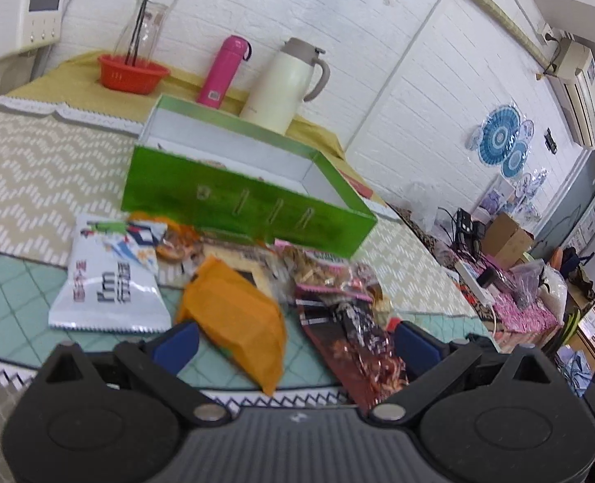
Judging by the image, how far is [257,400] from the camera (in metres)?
0.18

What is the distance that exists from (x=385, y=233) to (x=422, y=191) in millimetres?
704

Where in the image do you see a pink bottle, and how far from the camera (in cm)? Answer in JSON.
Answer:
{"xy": [222, 71], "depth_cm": 63.9}

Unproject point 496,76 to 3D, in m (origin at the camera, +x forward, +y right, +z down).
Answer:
(0.911, 0.803, -0.680)

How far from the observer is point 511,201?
143.8 cm

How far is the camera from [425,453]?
0.150 feet

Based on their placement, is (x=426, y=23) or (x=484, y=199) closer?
(x=426, y=23)

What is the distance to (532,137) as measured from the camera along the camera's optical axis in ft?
3.88

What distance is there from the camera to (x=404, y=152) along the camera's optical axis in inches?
40.96

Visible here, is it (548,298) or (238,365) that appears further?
(548,298)

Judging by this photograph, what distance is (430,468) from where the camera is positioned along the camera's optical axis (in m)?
0.04

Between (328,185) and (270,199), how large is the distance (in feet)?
0.63

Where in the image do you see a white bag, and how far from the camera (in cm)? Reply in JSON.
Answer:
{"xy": [107, 288], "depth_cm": 16.1}

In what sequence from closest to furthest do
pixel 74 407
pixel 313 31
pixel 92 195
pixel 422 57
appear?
pixel 74 407
pixel 92 195
pixel 313 31
pixel 422 57

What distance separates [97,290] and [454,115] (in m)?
1.22

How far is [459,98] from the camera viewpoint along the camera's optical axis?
0.95 metres

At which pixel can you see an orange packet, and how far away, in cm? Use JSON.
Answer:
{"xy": [234, 317], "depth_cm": 19.5}

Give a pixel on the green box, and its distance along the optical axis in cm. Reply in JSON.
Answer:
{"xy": [246, 190], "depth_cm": 27.9}

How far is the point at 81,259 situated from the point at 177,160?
118 millimetres

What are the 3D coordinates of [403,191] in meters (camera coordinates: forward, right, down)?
(1.161, 0.424, -0.200)

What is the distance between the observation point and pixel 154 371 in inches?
2.80
